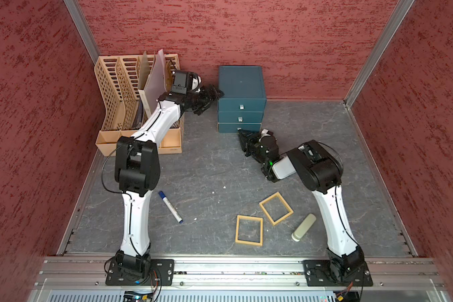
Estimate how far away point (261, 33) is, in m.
0.984
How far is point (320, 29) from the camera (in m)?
0.972
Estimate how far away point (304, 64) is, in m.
1.108
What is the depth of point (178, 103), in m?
0.712
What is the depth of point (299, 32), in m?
0.980
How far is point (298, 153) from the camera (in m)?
0.671
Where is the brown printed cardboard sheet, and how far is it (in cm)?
(143, 63), 98.7 cm
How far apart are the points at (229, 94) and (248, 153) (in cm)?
25.7
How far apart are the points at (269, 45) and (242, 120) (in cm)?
33.7
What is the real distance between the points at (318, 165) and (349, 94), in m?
0.753
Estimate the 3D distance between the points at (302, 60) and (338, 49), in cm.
15.2
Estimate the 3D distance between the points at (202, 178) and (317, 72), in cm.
71.8
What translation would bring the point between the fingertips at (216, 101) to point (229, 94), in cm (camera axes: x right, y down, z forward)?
5.3, -2.6, -1.7
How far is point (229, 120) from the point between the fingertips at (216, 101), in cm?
10.6
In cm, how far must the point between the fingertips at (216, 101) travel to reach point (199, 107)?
11.5
